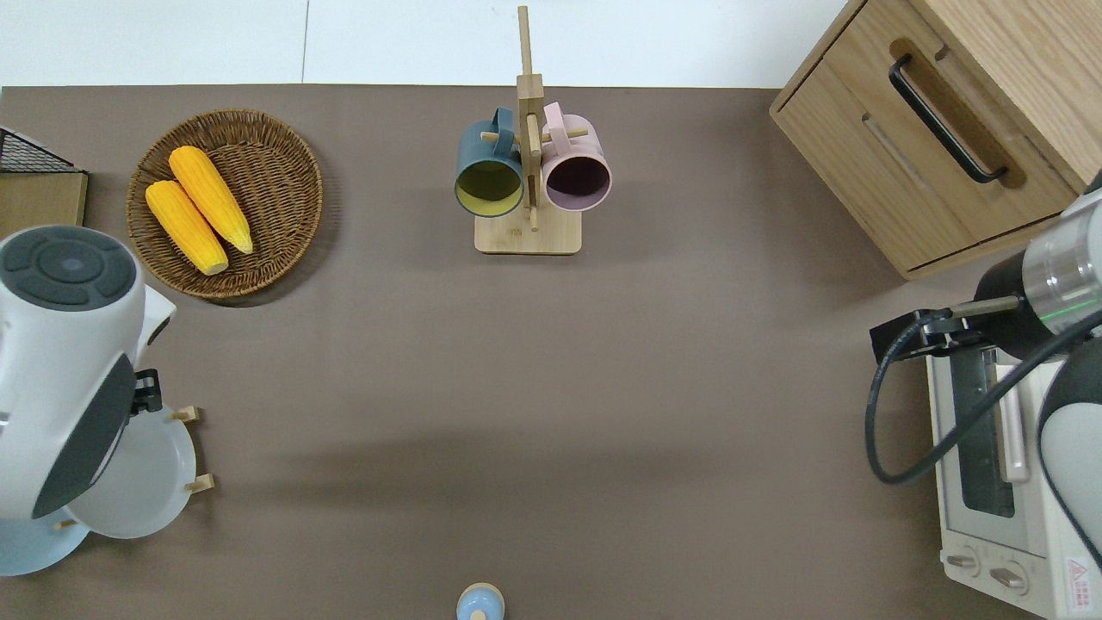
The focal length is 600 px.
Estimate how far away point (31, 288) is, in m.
0.340
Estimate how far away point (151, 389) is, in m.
0.570
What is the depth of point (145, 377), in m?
0.572
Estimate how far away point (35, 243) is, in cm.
35.5
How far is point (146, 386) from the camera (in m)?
0.570
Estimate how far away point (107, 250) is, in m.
0.379
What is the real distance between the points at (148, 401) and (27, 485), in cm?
26.5
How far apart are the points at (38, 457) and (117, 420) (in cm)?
4.6
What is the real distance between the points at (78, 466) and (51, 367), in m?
0.062
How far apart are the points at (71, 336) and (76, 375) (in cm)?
2.5
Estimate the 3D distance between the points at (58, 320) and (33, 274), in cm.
3.0
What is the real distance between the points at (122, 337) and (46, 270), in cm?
6.7
